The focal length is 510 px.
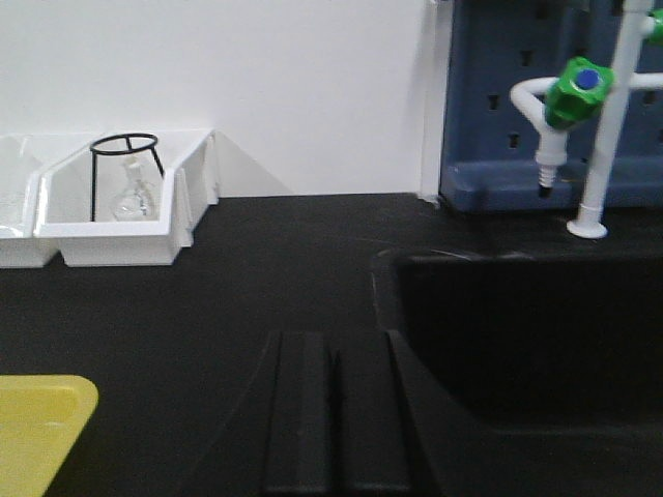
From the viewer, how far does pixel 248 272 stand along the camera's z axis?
0.586 meters

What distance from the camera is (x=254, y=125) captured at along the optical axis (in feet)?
2.440

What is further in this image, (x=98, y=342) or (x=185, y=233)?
(x=185, y=233)

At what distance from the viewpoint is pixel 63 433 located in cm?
34.1

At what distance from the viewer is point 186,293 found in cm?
55.2

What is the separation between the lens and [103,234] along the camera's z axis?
567mm

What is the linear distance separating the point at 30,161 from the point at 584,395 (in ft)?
2.755

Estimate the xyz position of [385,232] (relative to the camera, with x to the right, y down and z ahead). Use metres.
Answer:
(0.070, 0.000, 0.660)

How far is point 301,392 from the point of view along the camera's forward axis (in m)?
0.091

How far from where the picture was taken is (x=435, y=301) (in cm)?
60.1

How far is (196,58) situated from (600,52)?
53.0 cm

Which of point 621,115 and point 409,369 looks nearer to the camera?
point 409,369

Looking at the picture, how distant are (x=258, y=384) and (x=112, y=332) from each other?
1.481 ft

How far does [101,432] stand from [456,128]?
0.559 meters

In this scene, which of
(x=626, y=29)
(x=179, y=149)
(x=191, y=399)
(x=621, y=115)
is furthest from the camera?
(x=179, y=149)

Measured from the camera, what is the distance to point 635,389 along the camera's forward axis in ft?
2.188

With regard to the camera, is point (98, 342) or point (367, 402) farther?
point (98, 342)

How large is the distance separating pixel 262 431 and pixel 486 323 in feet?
1.898

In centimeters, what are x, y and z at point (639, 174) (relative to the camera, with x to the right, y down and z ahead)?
(40.2, -7.6, 67.5)

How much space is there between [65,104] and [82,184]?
174mm

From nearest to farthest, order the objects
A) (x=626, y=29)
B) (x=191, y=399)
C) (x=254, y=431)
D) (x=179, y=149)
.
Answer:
1. (x=254, y=431)
2. (x=191, y=399)
3. (x=626, y=29)
4. (x=179, y=149)

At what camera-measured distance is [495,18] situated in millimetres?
649

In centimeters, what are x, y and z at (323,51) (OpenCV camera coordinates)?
(-1.1, -24.6, 69.6)
